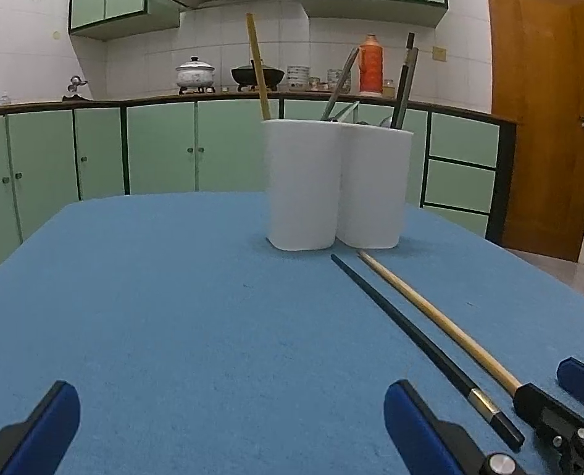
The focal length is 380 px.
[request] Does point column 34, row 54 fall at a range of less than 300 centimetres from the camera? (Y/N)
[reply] Y.
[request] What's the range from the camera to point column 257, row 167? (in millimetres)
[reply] 2007 millimetres.
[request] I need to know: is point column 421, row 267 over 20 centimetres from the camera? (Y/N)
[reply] Y.
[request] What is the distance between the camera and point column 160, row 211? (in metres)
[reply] 0.496 metres.
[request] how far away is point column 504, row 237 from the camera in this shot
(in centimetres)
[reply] 238.5 centimetres.
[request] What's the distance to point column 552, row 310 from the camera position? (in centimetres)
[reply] 27.7 centimetres.
